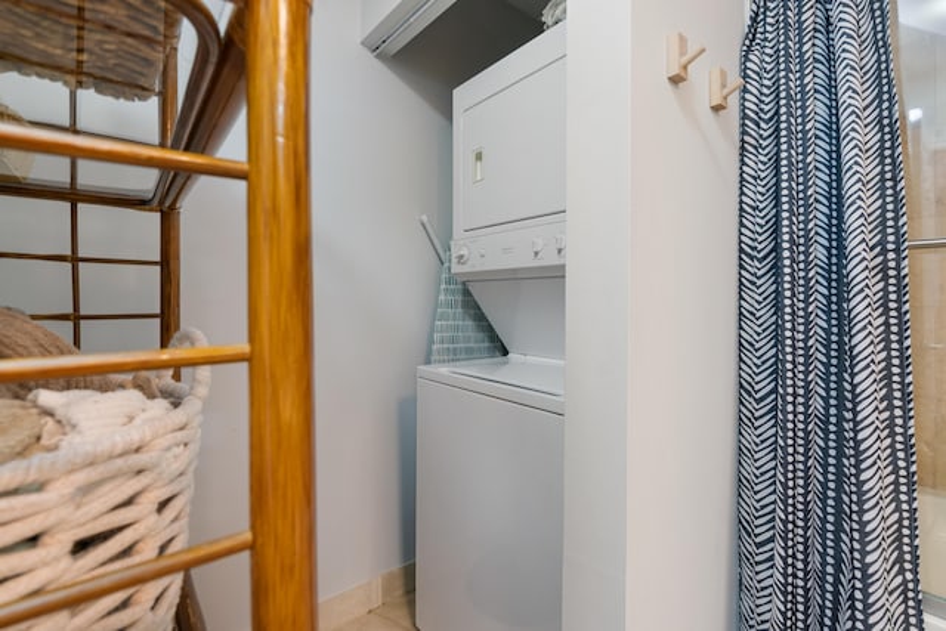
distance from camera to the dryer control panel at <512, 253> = 194 cm
